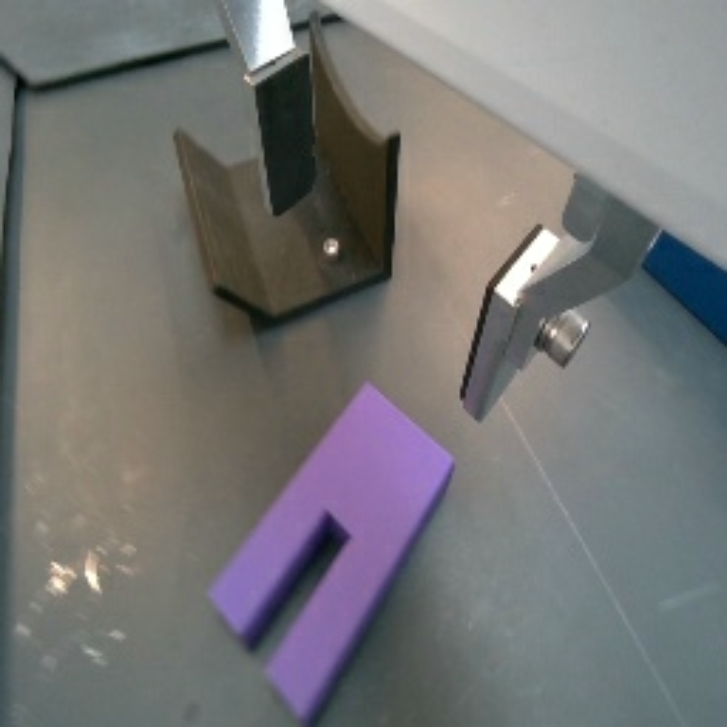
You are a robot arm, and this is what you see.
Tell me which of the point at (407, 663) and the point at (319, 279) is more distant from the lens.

the point at (319, 279)

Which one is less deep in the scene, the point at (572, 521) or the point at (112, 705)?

the point at (112, 705)

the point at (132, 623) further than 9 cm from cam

yes

